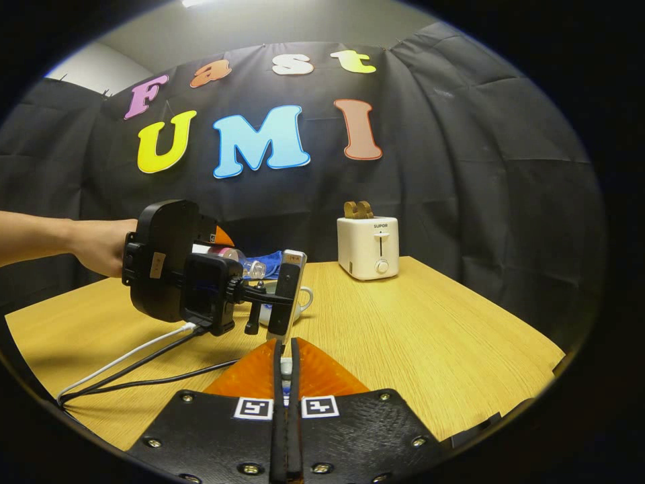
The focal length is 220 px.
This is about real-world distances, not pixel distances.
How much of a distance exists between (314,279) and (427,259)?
18.12 inches

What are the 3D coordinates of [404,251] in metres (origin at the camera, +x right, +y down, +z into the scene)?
(0.313, 0.036, 0.772)

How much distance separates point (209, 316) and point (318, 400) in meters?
0.130

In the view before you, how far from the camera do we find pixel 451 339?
23.3cm

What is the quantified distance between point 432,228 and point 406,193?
0.175 meters

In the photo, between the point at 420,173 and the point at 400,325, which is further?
the point at 420,173

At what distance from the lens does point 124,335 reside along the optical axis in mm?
211

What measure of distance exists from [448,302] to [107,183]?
4.379 ft

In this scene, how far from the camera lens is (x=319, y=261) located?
2.458ft

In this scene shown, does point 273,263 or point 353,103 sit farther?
point 353,103

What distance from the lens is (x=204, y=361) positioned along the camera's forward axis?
0.205 meters

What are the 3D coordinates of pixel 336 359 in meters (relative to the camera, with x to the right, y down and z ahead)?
(0.024, 0.162, 0.229)

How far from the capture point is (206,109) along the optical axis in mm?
644

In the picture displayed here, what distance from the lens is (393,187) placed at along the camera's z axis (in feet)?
2.473

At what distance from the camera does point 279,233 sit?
0.723 m

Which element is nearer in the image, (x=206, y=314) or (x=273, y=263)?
(x=206, y=314)

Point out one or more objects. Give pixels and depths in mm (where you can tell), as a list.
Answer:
- bench [424,337]: 256 mm
- toaster [368,247]: 499 mm
- teapot [267,316]

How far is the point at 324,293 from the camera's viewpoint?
0.455 meters
